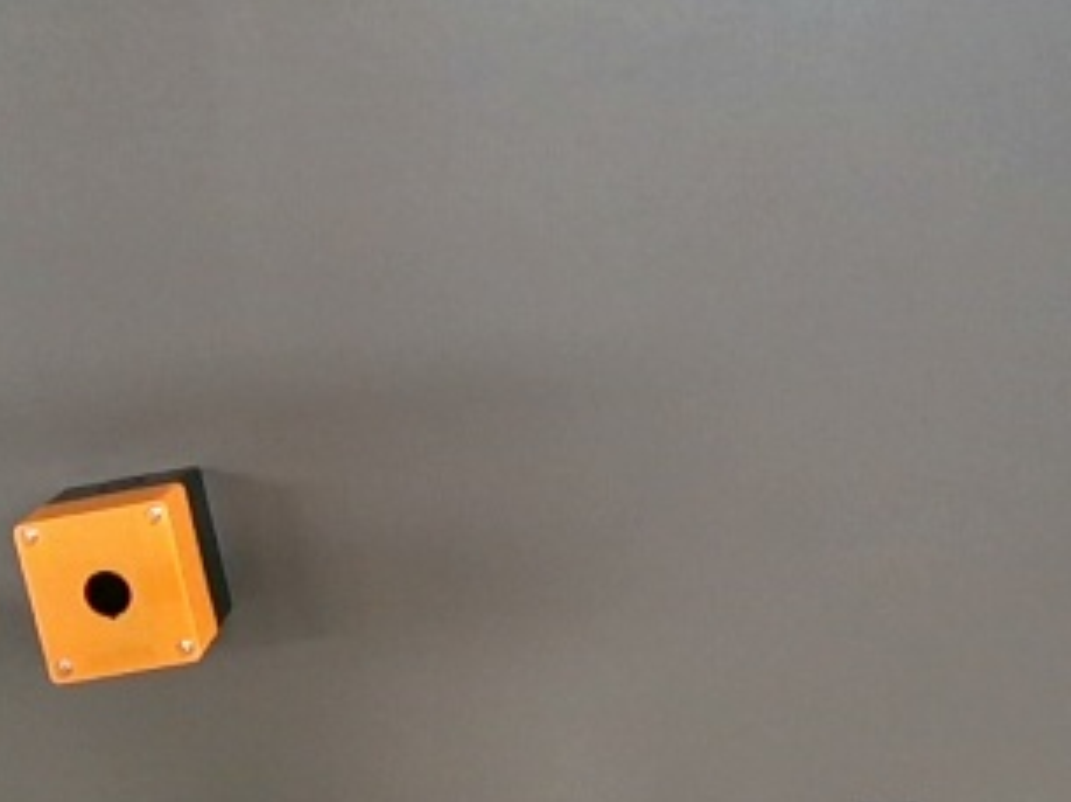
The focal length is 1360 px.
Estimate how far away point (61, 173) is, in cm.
64.8
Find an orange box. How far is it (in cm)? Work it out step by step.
Location: (113, 558)
Opposite edges: (29, 596), (218, 558)
Size in the image = sqrt((218 - 29)^2 + (596 - 558)^2) = 193 px
Actual size: about 8.6 cm
Depth = focal length * actual size / size in the image = 1360 * 8.6 / 193 = 60.6 cm
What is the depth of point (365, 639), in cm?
68.4
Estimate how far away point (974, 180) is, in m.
0.64
